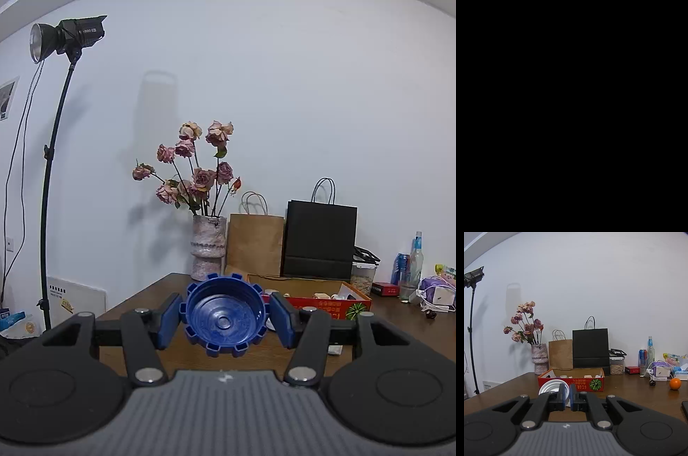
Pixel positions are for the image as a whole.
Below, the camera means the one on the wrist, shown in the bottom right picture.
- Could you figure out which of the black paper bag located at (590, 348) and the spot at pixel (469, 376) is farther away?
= spot at pixel (469, 376)
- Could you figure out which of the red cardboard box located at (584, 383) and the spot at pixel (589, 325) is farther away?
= spot at pixel (589, 325)
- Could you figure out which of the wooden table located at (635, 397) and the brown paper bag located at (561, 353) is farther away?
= brown paper bag
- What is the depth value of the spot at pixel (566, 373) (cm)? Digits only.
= 82.5
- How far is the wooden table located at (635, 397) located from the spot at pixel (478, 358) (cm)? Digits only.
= 168.9
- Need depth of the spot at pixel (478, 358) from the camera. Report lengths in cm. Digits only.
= 126.5
